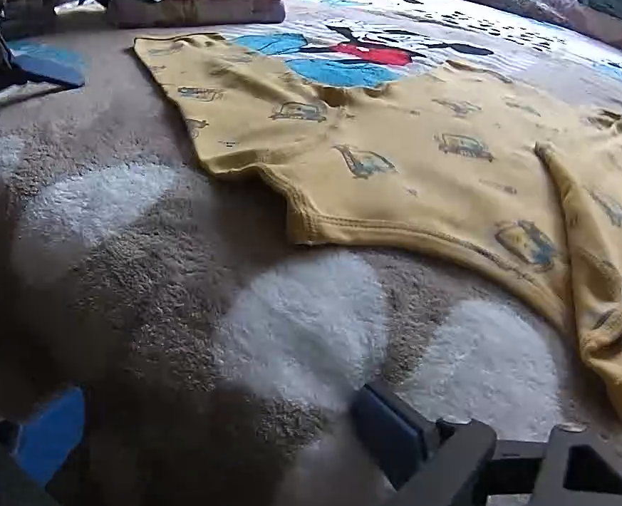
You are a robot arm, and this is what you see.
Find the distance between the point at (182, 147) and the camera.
27.2cm
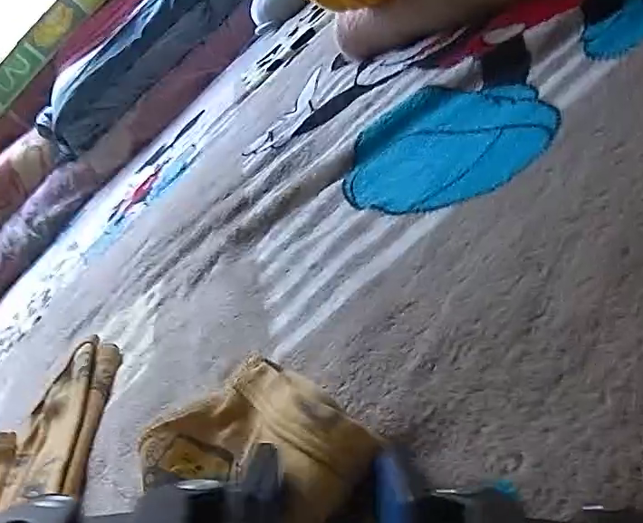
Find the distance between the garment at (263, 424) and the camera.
15.9cm
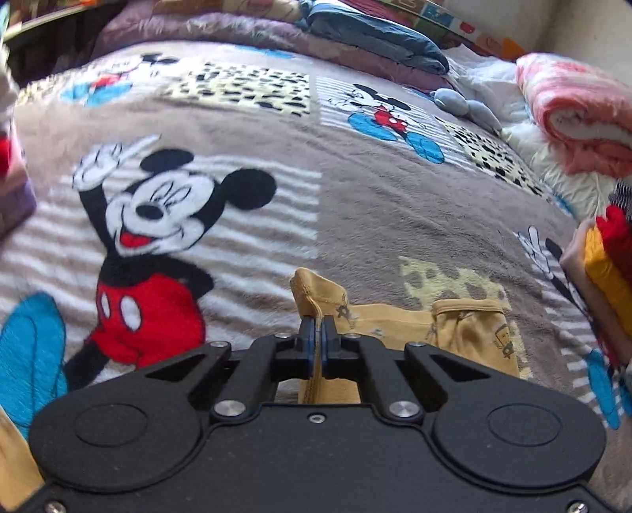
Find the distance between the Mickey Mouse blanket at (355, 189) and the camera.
33.0cm
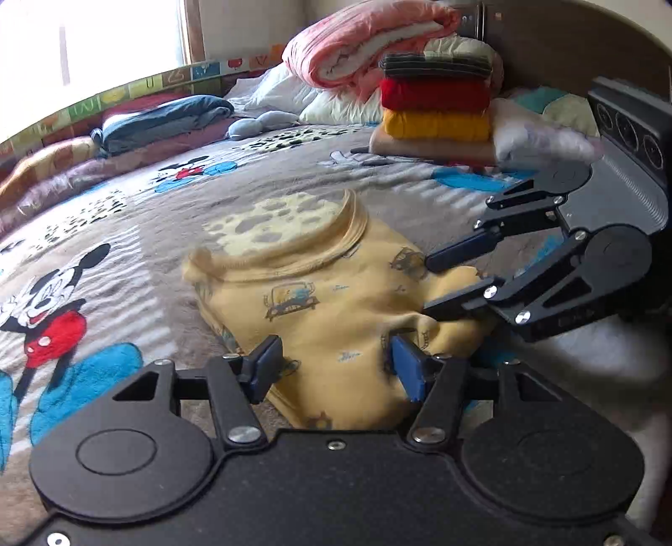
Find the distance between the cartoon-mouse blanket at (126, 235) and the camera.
37.0cm
